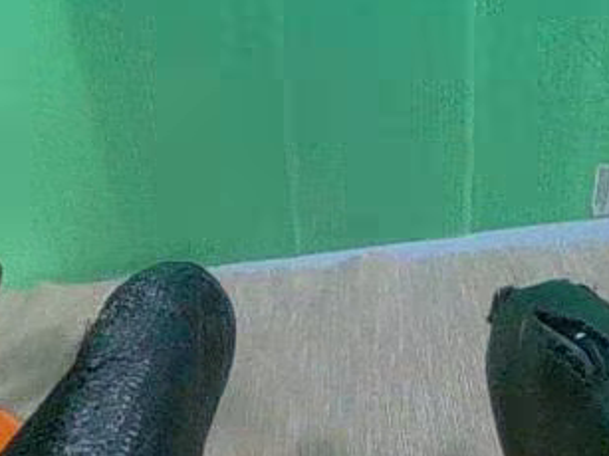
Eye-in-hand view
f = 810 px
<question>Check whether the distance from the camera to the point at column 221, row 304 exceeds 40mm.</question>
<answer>Yes</answer>
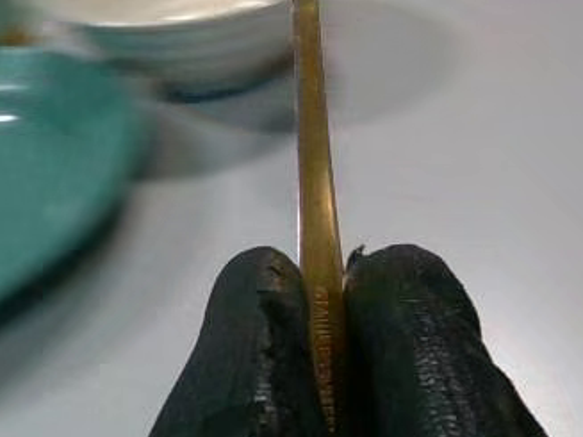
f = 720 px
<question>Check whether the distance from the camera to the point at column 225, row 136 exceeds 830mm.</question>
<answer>No</answer>
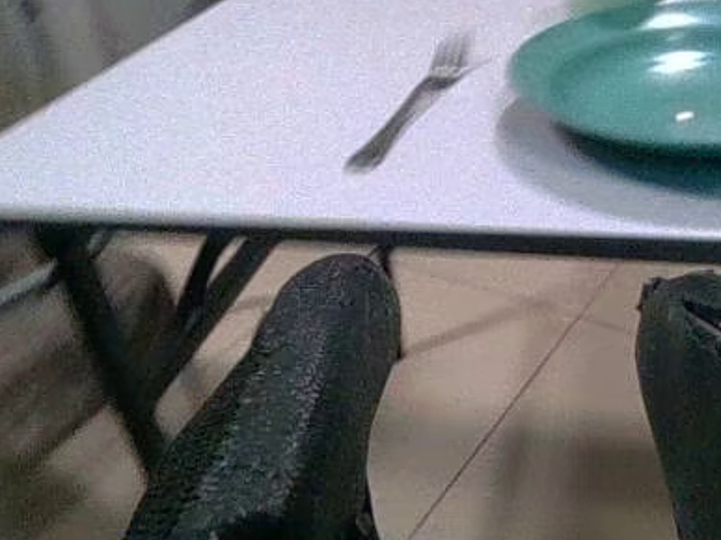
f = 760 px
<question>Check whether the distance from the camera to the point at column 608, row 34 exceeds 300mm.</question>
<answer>Yes</answer>
